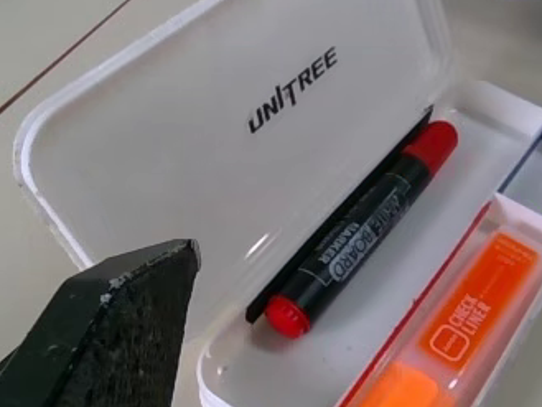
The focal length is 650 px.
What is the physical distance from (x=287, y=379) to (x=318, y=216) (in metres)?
0.06

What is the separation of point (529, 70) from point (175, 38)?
0.21 meters

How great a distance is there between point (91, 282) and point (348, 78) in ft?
0.65

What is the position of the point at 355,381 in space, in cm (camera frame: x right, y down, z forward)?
(2.8, 5.8, 21.1)

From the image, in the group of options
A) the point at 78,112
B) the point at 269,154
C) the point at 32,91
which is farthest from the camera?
the point at 32,91

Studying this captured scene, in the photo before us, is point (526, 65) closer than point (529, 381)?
No

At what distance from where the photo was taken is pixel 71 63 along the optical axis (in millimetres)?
332

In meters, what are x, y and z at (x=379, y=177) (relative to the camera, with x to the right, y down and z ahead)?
(0.045, -0.011, 0.264)

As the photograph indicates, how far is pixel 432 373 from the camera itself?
0.21 m

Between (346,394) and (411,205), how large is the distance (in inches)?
3.52

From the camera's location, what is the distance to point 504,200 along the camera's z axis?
0.26 m

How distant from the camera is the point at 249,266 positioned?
235 millimetres

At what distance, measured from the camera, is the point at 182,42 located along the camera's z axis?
0.674 feet

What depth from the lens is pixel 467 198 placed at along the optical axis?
0.901 feet

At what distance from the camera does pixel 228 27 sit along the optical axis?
21.7 centimetres

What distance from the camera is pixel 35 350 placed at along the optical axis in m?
0.07

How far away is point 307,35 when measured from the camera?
244mm

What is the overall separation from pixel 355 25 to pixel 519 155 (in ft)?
0.32

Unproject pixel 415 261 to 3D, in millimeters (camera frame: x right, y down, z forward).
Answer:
(58, 23, 254)

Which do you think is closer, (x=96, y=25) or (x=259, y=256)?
(x=259, y=256)

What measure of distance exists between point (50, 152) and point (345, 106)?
12.3 centimetres

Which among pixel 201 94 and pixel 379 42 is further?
pixel 379 42

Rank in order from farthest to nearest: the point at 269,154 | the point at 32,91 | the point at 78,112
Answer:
the point at 32,91 → the point at 269,154 → the point at 78,112
